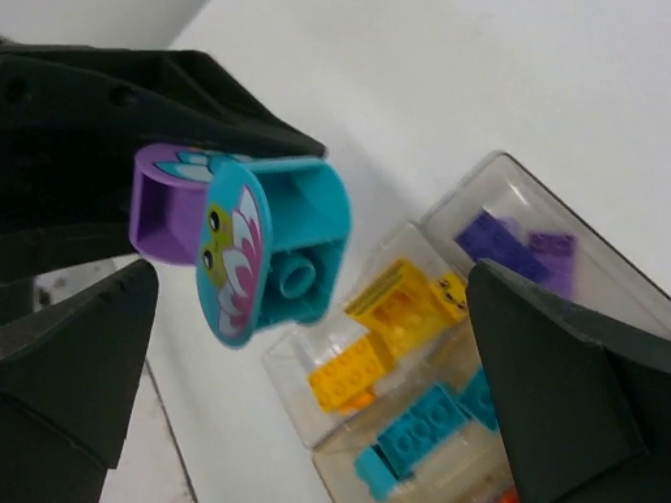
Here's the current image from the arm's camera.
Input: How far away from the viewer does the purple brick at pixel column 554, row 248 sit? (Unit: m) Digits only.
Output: 0.345
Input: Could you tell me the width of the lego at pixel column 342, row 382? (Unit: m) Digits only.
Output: 0.035
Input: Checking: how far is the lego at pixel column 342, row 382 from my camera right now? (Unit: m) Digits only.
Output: 0.384
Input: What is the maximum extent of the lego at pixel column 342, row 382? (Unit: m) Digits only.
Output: 0.064
